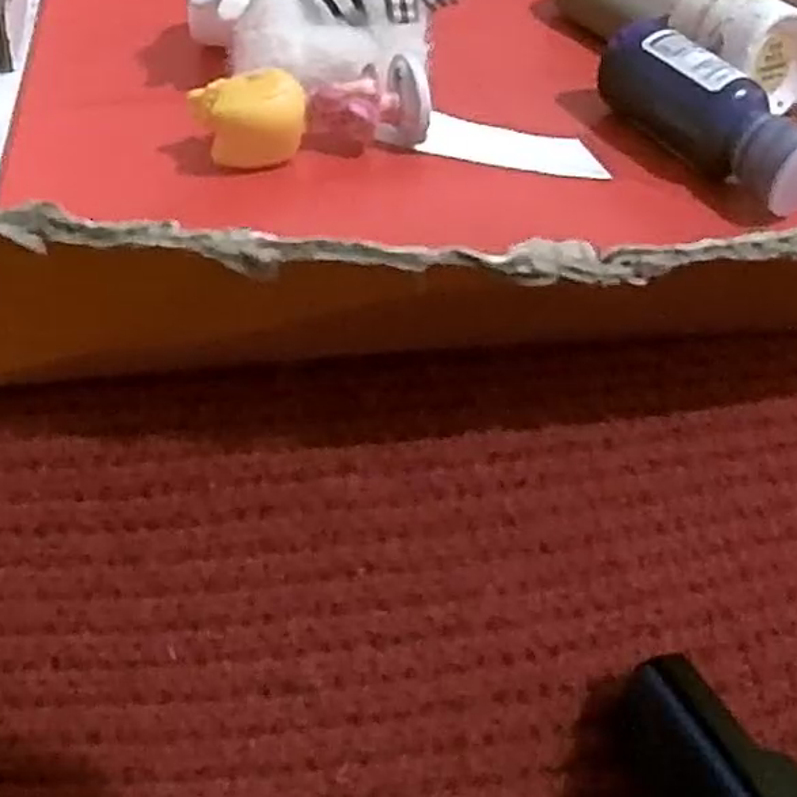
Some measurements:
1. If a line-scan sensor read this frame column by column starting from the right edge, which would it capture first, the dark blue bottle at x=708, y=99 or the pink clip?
the dark blue bottle
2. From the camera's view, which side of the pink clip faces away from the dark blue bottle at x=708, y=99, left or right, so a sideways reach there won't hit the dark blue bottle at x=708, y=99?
left
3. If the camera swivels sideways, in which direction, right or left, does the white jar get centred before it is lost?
right
